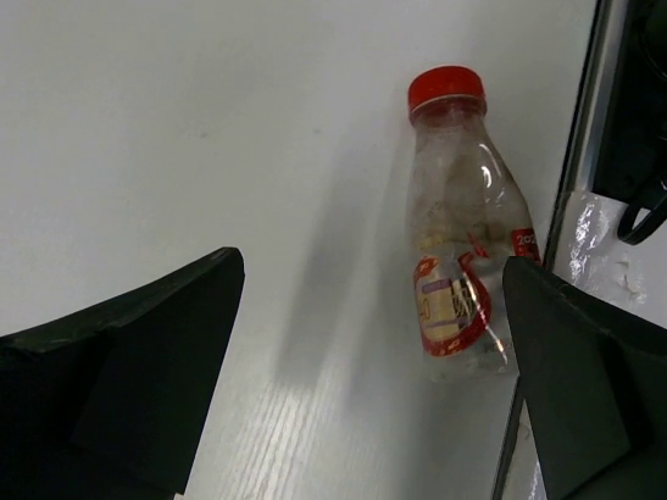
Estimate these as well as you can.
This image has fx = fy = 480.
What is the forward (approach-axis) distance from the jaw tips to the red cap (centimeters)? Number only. 11.7
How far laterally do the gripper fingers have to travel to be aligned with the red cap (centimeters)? right by 3.0
